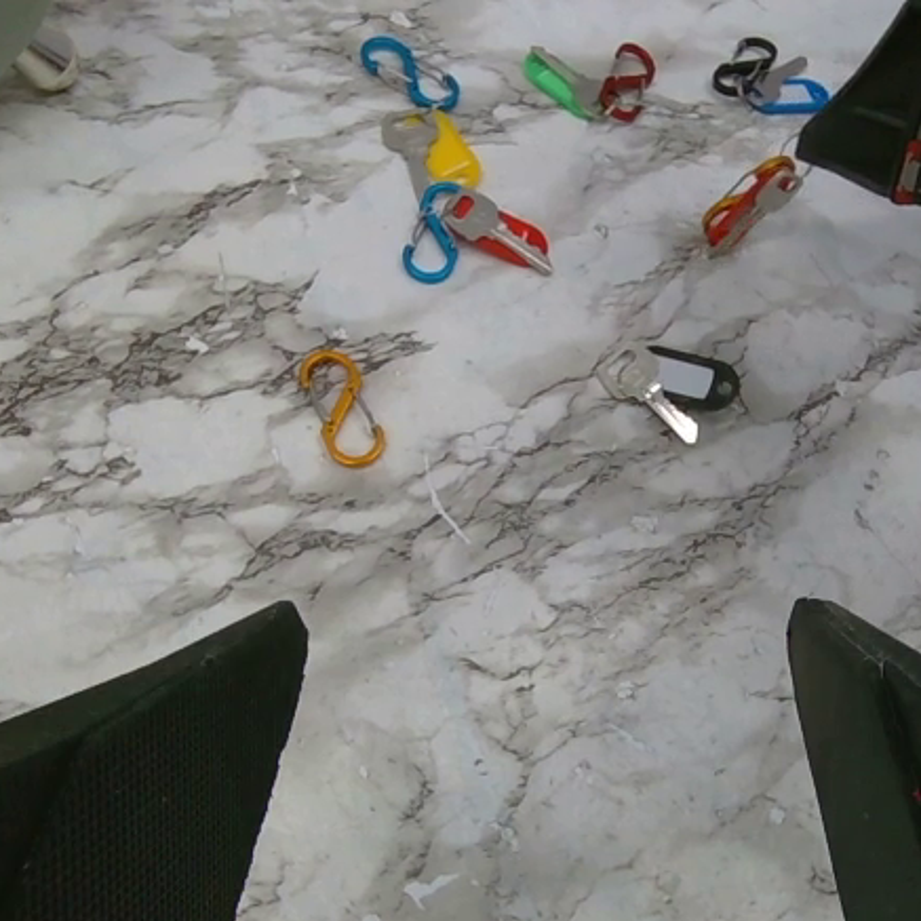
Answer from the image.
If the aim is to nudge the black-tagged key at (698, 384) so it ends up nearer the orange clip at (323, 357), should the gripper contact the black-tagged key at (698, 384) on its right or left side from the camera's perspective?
Right.

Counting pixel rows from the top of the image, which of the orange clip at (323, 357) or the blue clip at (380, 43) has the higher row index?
The orange clip.

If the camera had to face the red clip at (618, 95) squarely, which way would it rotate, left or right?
Right.

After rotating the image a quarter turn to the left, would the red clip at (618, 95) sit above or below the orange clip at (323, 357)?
Above.

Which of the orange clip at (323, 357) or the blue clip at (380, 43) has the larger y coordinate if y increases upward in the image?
The blue clip.

